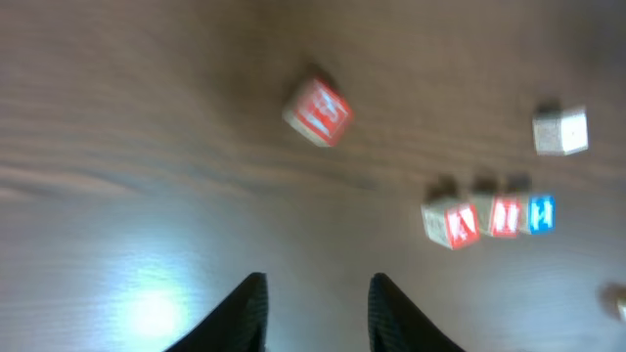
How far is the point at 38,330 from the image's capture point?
0.20 meters

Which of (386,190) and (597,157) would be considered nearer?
(386,190)

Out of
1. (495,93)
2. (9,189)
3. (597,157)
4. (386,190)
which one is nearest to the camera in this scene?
(9,189)

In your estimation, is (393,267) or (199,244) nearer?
(199,244)

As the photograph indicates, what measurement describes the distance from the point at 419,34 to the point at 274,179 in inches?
6.66

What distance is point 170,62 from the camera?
0.689 ft

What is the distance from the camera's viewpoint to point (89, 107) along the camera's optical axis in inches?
7.82

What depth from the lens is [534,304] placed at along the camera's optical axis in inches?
13.16

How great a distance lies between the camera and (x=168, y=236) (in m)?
0.22

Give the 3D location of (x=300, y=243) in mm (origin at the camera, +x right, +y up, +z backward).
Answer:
(-12, -53, -249)

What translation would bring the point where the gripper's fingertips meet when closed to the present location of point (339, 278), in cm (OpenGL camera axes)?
(2.1, -5.1, -16.7)

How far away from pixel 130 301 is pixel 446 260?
10.25 inches

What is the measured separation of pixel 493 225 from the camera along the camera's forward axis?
26.6cm

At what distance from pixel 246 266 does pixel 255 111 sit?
115 mm

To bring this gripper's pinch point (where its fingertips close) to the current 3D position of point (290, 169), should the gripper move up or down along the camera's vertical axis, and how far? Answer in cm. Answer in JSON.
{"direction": "up", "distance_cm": 3.9}

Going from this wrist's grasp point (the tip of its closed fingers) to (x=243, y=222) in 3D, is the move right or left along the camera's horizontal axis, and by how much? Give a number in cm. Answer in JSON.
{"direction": "left", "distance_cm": 5.3}

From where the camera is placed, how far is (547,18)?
301 millimetres

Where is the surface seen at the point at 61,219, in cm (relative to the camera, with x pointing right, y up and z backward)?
(-16.2, -2.7, -20.0)

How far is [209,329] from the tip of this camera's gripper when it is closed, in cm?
3.9

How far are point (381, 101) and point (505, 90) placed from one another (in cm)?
13.0

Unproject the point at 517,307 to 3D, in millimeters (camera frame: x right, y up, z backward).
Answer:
(211, -137, -327)

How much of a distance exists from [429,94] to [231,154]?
0.17 meters

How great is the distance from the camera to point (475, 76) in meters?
0.28

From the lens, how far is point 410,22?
259mm

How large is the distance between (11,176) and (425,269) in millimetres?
312

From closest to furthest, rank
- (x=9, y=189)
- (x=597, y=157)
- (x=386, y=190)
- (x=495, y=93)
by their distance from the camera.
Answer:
(x=9, y=189)
(x=386, y=190)
(x=495, y=93)
(x=597, y=157)
